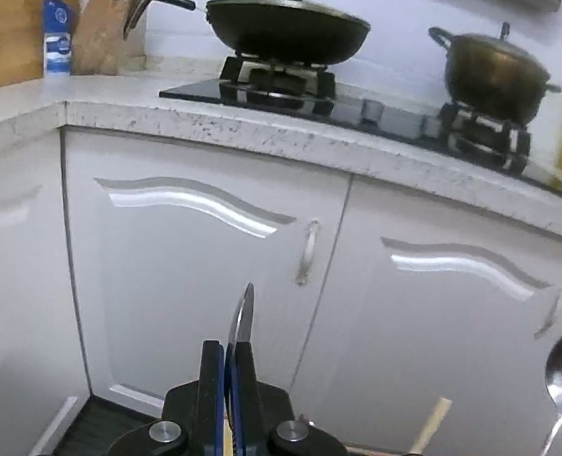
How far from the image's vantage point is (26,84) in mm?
661

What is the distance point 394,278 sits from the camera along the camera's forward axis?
1.928 ft

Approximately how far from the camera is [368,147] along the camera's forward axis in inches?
19.25

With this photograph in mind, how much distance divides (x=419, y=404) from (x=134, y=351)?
1.913ft

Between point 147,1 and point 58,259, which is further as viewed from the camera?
point 147,1

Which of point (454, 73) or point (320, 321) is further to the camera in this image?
point (454, 73)

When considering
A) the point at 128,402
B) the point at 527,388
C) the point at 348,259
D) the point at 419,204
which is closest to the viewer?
the point at 419,204

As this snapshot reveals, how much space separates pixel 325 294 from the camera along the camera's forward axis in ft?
2.02

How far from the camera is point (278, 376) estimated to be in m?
0.70

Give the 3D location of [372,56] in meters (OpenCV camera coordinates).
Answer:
(0.255, -0.457, 0.973)

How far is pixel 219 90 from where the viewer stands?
0.66 meters

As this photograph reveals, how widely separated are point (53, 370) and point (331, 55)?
0.82 metres

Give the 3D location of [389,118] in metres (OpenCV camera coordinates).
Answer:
(0.203, -0.201, 0.695)

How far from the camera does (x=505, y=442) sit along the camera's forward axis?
28.03 inches

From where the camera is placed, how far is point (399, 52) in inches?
37.76

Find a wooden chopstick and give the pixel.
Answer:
(432, 426)

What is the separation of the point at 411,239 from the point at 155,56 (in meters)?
0.89

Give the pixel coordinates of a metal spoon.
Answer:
(243, 317)
